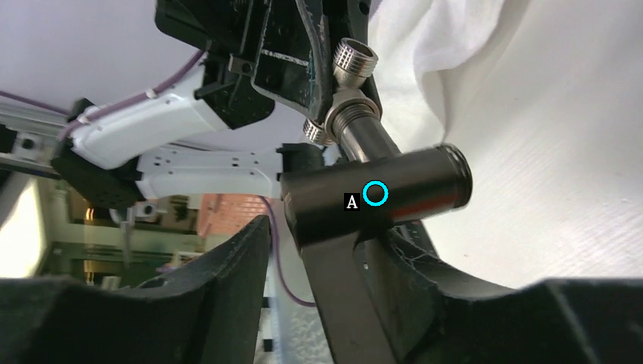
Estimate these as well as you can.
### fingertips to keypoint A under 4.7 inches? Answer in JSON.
{"value": true}

